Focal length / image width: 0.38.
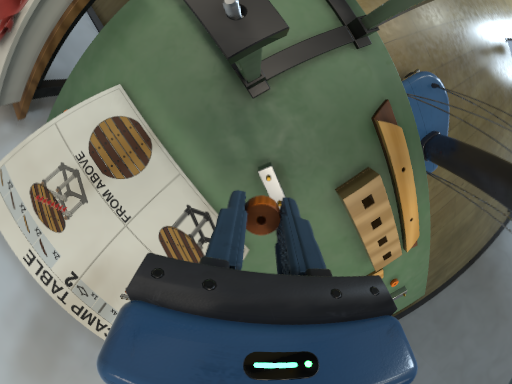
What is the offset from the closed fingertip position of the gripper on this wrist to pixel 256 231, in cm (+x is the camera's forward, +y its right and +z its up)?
(-0.8, -0.4, -1.6)

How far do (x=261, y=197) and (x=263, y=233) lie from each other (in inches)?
1.09

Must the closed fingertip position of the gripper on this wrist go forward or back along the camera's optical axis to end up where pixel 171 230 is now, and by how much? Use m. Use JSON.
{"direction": "forward", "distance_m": 0.139}

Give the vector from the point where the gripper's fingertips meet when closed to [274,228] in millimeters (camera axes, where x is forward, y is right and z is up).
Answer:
(-9, 9, -13)

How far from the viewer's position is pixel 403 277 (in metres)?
0.479

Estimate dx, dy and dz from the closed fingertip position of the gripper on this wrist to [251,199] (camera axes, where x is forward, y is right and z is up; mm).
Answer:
(-8, -8, 8)

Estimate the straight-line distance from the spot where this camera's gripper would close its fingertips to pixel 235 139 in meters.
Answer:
0.191

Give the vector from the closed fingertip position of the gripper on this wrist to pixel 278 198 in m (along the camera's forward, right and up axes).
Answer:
(0.177, 0.034, 0.003)

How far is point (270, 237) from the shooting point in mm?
395

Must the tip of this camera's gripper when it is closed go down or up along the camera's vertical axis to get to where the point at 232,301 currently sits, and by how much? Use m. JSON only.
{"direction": "down", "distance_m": 0.019}

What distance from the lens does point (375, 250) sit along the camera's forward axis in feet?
1.178

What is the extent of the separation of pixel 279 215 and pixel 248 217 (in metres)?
0.022

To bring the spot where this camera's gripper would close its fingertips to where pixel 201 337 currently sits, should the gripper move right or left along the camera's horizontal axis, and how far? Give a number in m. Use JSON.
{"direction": "left", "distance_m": 0.018}

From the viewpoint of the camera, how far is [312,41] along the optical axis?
0.229m

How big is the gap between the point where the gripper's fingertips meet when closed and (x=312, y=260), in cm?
7.3

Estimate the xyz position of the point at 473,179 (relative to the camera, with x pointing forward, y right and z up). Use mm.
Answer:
(414, 834, 48)

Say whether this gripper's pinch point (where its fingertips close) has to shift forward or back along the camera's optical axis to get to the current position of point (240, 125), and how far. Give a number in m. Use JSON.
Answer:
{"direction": "forward", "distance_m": 0.149}

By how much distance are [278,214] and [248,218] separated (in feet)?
0.071

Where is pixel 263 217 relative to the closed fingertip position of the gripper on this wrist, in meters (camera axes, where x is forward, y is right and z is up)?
(-0.003, 0.002, -0.006)

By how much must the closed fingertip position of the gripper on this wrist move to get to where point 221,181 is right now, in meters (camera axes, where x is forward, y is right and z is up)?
(0.191, -0.065, 0.032)
